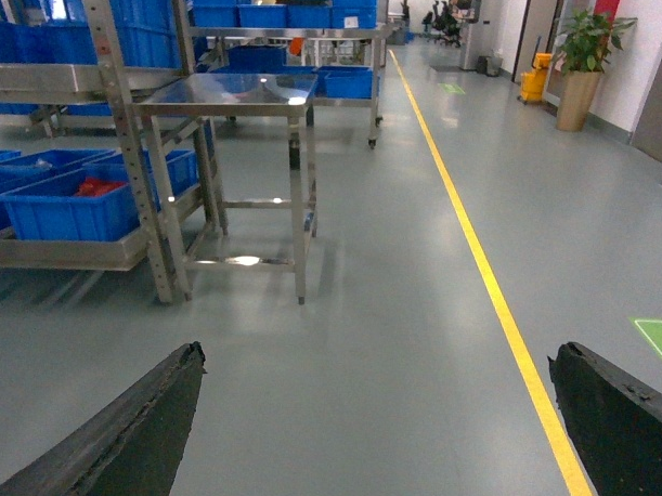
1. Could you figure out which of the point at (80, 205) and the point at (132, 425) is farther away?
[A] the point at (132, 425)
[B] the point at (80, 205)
B
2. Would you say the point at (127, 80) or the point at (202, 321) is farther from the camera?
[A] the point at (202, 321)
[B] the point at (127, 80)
A
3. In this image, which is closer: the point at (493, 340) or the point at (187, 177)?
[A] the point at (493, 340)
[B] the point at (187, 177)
A
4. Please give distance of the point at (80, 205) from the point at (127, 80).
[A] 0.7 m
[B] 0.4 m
B
